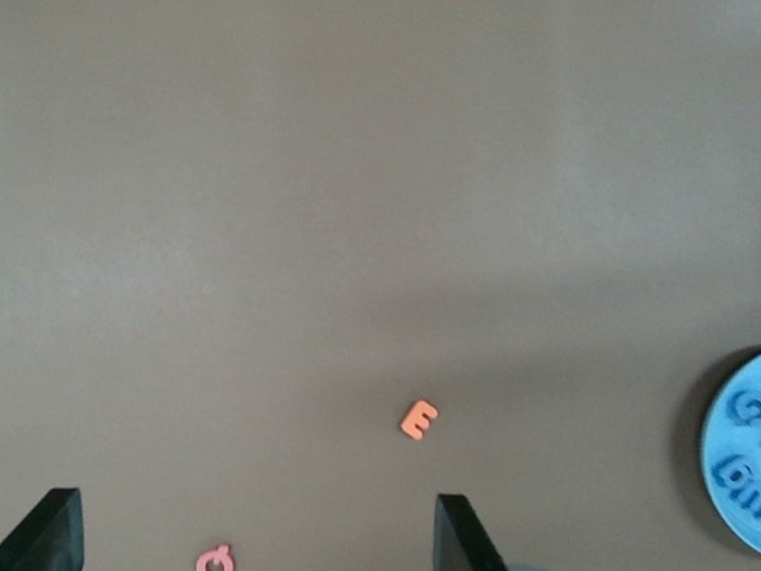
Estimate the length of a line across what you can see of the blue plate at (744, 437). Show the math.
Actual span ≈ 15.4 cm
Edge pixels: (744, 365), (744, 540)
Span in the image = 540 - 365 = 175 px
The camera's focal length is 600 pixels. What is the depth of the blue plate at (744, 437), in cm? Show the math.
Distance = focal length × actual span / span in the image = 600 × 15.4 / 175 = 52.8 cm
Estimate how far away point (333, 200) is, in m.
0.540
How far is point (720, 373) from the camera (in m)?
0.543
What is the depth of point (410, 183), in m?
0.540
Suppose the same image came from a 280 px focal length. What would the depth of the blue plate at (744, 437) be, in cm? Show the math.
Distance = focal length × actual span / span in the image = 280 × 15.4 / 175 = 24.6 cm
